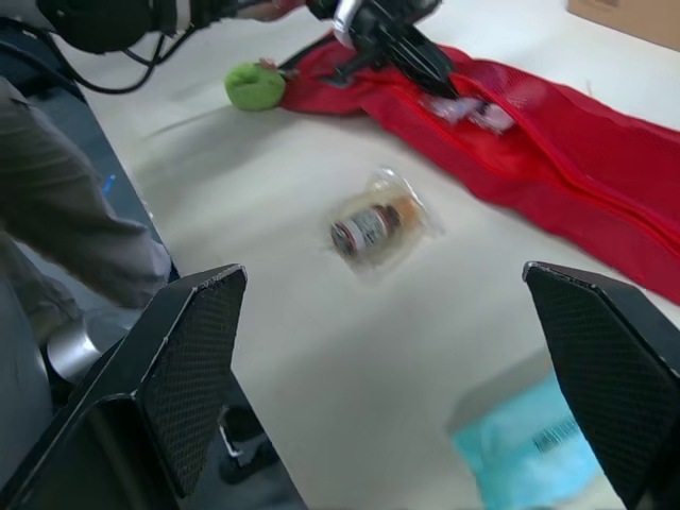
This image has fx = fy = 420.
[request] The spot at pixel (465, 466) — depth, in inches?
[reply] 8.1
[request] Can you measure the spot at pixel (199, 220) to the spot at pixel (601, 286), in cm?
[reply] 30.0
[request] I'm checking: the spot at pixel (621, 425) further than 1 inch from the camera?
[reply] yes
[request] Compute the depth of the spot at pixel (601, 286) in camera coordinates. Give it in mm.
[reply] 76
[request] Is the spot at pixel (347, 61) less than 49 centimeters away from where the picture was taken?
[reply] yes
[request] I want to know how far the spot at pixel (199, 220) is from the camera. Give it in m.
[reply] 0.327
